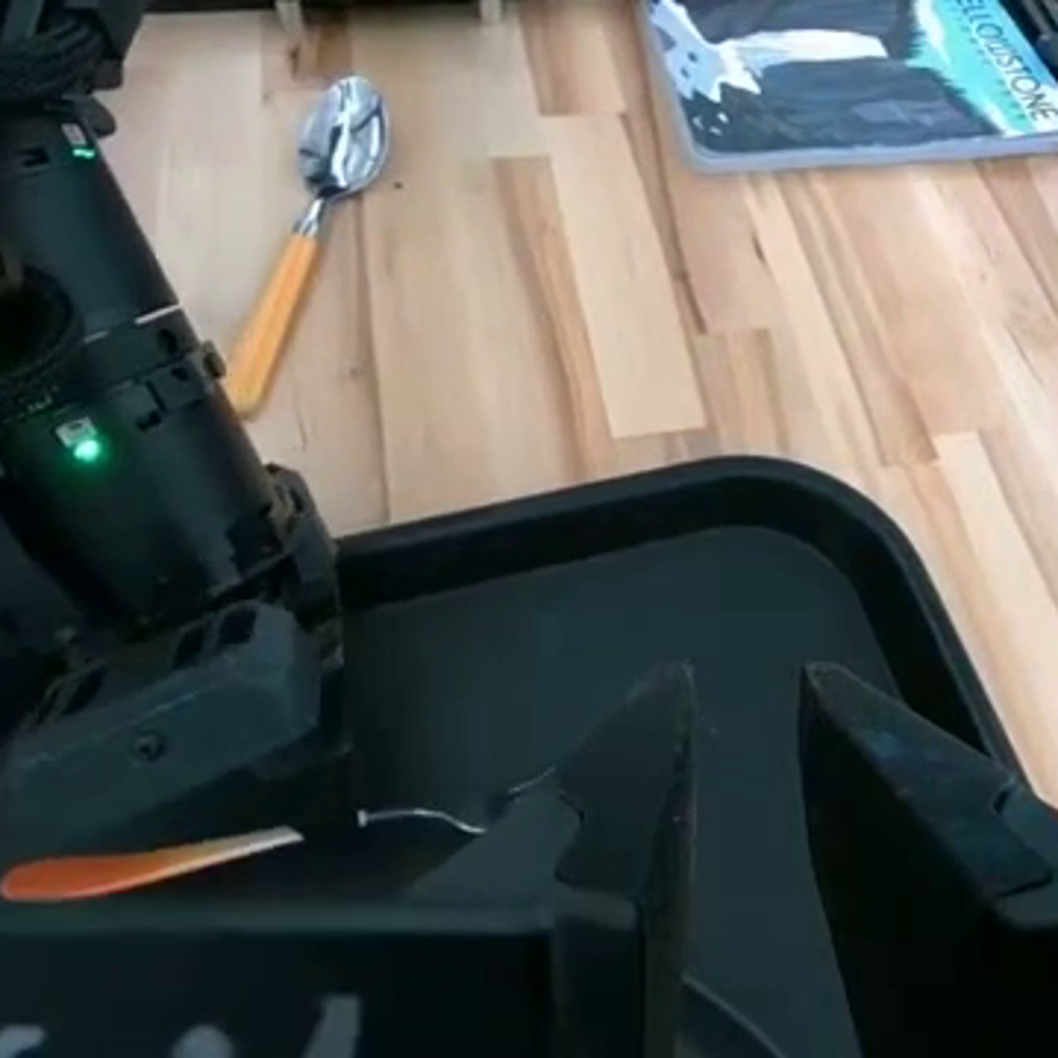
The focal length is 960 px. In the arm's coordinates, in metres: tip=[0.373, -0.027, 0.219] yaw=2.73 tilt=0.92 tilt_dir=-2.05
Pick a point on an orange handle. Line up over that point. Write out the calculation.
Orange handle: pixel (145, 862)
Where the gripper would land: (636, 970)
Offset right in the picture ≈ -0.143 m
Offset up in the picture ≈ 0.020 m
Picture right, in the arm's axes = (cos(yaw), sin(yaw)) = (cos(2.73), sin(2.73)) = (-0.916, 0.400)
Picture up, in the arm's axes = (-sin(yaw), cos(yaw)) = (-0.400, -0.916)
Move = offset right × picture right + offset up × picture up = -0.143 × (-0.916, 0.400) + 0.020 × (-0.400, -0.916) = (0.123, -0.076) m
New position = tip + move = (0.373, -0.027) + (0.123, -0.076) = (0.496, -0.103) m
Length of the move = √(0.123² + (-0.076)²) = 0.145 m
Lined up before moving (within 0.02 m)? 0.145 ≥ 0.02, so no
